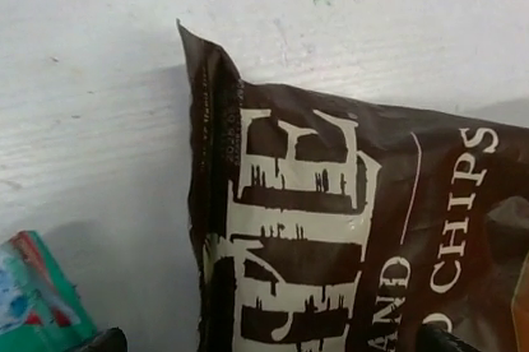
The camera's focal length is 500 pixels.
Input: How far are the tips of the gripper jaws from the packet seen at (355, 222), in cm?
Output: 4
